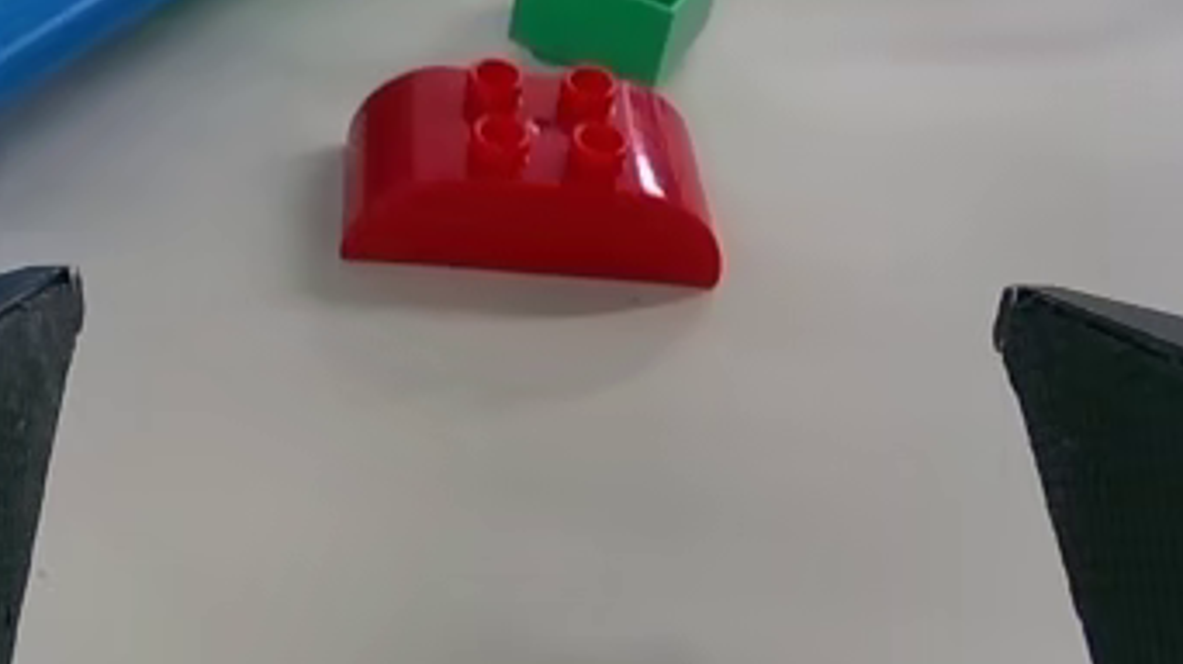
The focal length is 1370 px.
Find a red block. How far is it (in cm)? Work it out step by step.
Pixel: (496, 164)
Endpoints: (346, 153), (698, 181)
Apparent size = √((698 - 346)² + (181 - 153)²) = 353 px
Physical size ≈ 5.9 cm
Distance = focal length · physical size / apparent size = 1370 · 5.9 / 353 = 22.9 cm
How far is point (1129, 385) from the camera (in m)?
0.086
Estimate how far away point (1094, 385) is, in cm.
9.0
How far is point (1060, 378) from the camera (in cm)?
9.5
